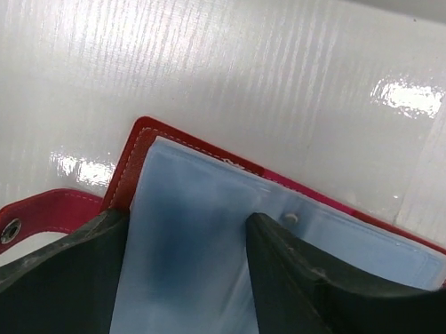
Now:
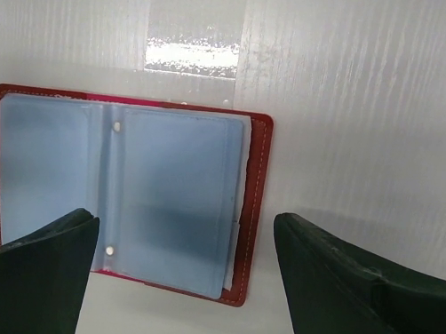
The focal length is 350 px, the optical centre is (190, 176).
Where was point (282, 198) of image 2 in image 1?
hidden
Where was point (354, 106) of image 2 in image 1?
out of view
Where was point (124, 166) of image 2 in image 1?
hidden
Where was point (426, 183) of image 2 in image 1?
out of view
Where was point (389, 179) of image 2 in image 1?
out of view
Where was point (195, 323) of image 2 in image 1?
out of view
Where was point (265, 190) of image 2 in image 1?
hidden
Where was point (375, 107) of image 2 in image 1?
out of view
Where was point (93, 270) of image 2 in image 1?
out of view
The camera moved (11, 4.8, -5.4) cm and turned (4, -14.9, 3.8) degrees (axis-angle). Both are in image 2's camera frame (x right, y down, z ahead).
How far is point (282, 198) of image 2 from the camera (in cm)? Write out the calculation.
In image 1: hidden, so can't triangulate
Estimated depth: about 17.9 cm
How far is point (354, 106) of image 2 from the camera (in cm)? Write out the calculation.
In image 1: out of view, so can't triangulate
Estimated depth: about 16.3 cm
